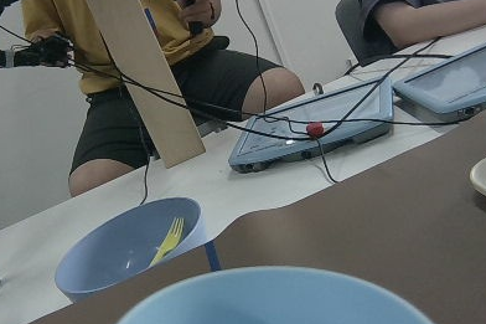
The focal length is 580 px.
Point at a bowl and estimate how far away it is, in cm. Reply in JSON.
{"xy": [119, 250], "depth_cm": 77.7}
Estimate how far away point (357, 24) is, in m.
1.526
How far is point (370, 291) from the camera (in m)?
0.215
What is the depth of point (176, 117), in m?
1.178
